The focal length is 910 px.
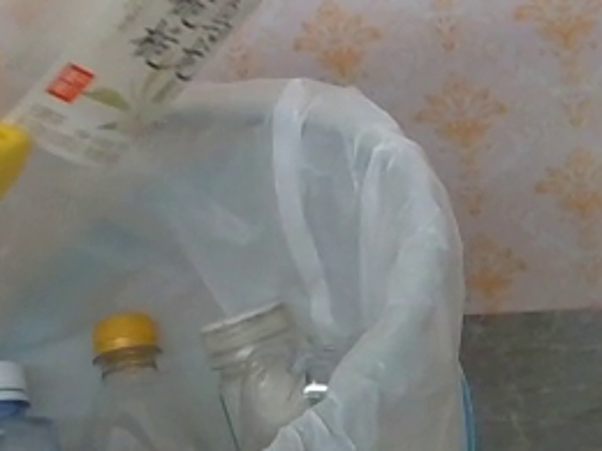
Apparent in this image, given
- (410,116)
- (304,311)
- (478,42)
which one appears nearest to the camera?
(304,311)

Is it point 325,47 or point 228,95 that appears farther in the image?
point 325,47

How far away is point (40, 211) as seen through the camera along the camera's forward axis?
1.314ft

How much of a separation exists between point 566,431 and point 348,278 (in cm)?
26.7

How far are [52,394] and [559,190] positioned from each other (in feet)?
1.20

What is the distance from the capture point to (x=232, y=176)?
374 mm

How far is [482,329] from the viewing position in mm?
662

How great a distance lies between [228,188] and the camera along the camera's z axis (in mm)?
378

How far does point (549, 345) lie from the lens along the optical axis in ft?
2.07

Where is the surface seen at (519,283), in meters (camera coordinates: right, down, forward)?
(0.156, 0.041, 0.662)

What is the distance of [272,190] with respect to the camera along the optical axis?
0.36 m

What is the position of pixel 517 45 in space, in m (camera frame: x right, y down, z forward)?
(0.135, -0.114, 0.569)

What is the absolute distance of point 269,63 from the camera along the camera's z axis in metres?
0.61

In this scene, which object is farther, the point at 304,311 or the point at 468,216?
the point at 468,216

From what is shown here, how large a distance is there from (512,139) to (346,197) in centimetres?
30.3

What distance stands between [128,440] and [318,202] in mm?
145

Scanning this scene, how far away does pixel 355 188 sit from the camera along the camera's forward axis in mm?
323

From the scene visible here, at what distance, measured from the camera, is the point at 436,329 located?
0.783 feet

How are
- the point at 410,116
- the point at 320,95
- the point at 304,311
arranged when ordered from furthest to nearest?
the point at 410,116 > the point at 304,311 > the point at 320,95

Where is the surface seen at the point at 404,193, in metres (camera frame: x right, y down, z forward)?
(0.032, -0.011, 0.289)

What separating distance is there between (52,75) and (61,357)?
0.600 feet

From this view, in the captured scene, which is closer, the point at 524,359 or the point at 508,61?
the point at 508,61

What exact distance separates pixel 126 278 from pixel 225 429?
8.2 cm
